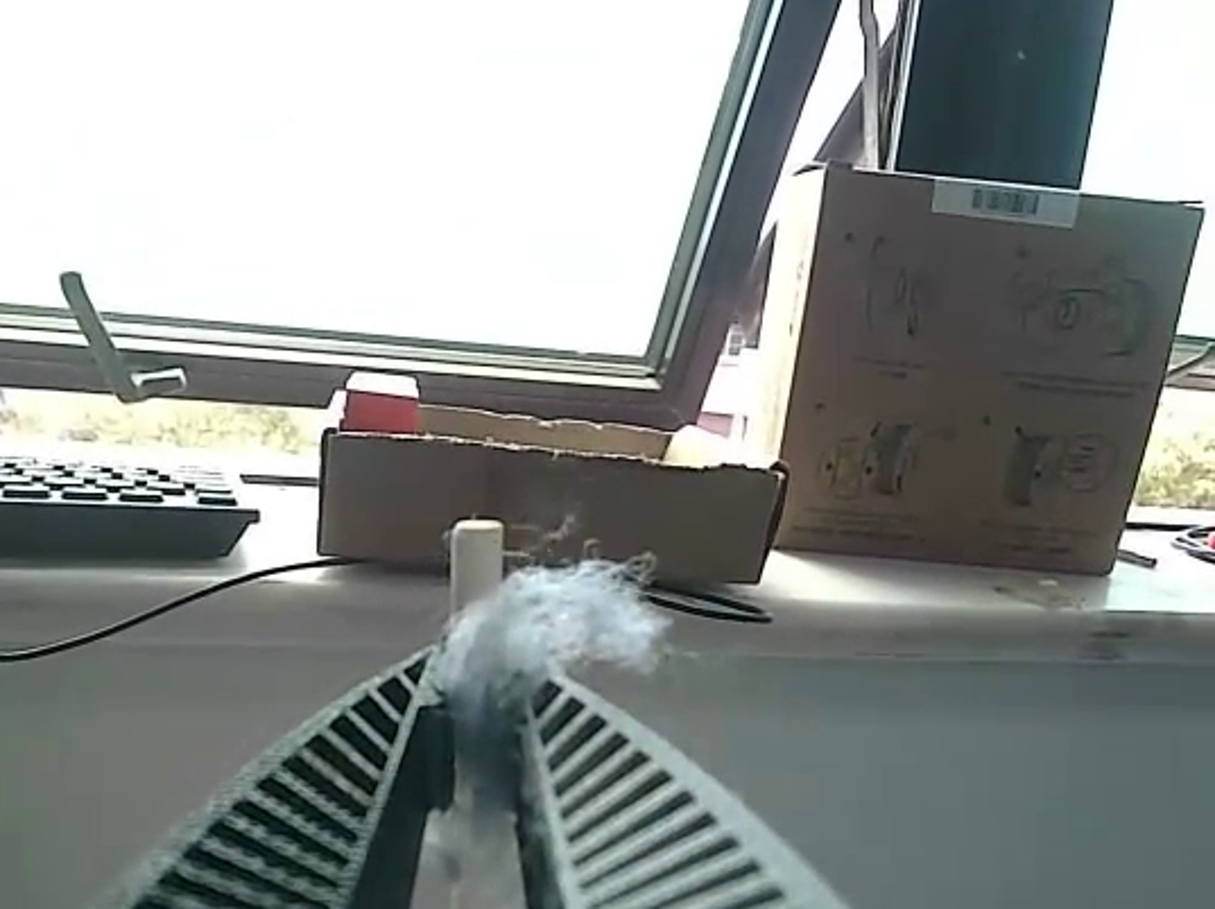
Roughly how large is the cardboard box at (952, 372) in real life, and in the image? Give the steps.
Physical size: about 17.8 cm
Edges: (764, 352), (1157, 394)
Size in pixels = sqrt((1157 - 764)^2 + (394 - 352)^2) = 395 px
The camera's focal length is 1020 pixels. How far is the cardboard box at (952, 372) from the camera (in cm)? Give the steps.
Depth = focal length * physical size / size in pixels = 1020 * 17.8 / 395 = 46.0 cm
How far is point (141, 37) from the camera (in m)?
0.64
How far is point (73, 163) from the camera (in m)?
0.67
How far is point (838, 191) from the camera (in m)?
0.45
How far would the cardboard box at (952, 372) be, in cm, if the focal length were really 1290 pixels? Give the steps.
Depth = focal length * physical size / size in pixels = 1290 * 17.8 / 395 = 58.1 cm
